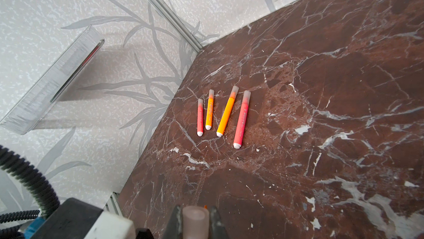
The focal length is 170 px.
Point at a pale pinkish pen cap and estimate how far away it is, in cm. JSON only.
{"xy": [194, 224], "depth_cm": 7.6}
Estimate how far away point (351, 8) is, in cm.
32.1
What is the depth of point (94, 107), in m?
0.641
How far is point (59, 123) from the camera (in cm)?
58.6
